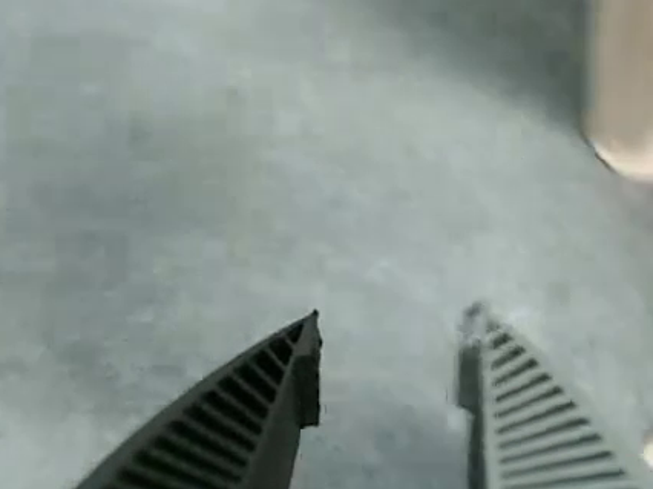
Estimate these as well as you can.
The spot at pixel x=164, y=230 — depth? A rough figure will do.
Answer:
It's roughly 0.31 meters from the lens.
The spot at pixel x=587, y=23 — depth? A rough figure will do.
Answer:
It's roughly 0.27 meters from the lens.
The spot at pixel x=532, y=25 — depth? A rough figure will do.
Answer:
It's roughly 0.27 meters from the lens.
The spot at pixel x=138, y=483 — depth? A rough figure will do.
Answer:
It's roughly 0.09 meters from the lens.
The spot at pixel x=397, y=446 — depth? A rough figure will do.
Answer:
It's roughly 0.28 meters from the lens.
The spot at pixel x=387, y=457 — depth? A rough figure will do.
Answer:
It's roughly 0.28 meters from the lens.
